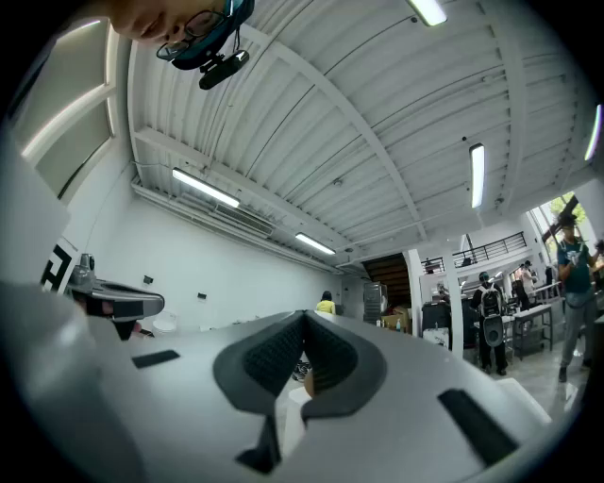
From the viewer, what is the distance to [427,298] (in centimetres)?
329.3

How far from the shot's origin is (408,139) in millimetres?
1241

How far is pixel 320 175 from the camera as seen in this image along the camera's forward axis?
6.458 feet

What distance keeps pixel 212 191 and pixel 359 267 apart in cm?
476.7

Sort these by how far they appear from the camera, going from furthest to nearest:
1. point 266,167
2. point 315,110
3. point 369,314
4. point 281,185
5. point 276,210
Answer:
point 369,314 > point 276,210 > point 281,185 > point 266,167 > point 315,110

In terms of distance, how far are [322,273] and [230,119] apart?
483.3 cm

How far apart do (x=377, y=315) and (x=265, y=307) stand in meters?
2.92

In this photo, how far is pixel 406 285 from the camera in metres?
4.04

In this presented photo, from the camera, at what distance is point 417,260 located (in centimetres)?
416.8

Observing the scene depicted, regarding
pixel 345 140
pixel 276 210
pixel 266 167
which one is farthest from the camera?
pixel 276 210

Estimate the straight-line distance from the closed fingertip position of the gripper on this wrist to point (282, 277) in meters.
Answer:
4.01

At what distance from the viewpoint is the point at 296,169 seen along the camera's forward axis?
1905 mm

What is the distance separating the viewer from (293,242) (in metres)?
4.08

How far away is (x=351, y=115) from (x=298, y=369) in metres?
3.62

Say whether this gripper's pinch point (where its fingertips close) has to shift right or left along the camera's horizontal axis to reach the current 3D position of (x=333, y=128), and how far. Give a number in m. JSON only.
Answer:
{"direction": "right", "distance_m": 0.323}

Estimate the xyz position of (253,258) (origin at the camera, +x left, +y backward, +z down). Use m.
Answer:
(1.342, -3.526, 0.454)

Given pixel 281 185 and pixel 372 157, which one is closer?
pixel 372 157

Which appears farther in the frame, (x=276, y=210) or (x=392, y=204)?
(x=276, y=210)

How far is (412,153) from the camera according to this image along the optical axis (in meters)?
1.38

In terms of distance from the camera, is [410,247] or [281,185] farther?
[410,247]

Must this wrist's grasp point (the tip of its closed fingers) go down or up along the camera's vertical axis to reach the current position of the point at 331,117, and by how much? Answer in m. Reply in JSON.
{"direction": "up", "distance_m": 1.385}

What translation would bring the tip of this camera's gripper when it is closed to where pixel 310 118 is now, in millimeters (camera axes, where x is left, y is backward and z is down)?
(-56, -1157, -1393)

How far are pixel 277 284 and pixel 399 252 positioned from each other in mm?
3421

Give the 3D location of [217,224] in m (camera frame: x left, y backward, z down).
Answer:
(1.909, -2.792, -0.356)

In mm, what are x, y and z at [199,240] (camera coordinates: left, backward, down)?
(2403, -2796, -30)

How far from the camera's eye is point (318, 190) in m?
2.23

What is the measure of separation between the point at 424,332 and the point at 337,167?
10.373 feet
